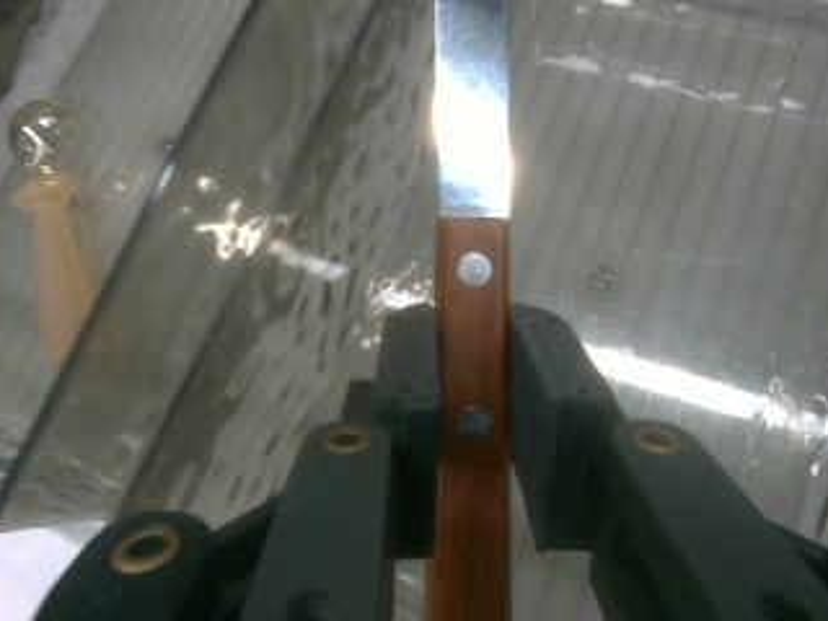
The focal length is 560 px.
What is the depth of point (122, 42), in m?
0.26
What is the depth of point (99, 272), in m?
0.22
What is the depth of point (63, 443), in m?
0.14
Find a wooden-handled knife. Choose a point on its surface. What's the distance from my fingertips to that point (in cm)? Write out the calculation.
Where the fingertips would meet: pixel (465, 354), depth ≈ 11.2 cm
Wooden-handled knife: pixel (469, 562), depth ≈ 8.5 cm
Forward = object depth - fingertip depth = 8.5 - 11.2 = -2.7 cm
Right of the fingertips ≈ -0.1 cm
Down from the fingertips ≈ 3.0 cm
Distance = sqrt(forward^2 + right^2 + down^2) = sqrt((-2.7)^2 + (-0.1)^2 + 3.0^2) = 4.0 cm
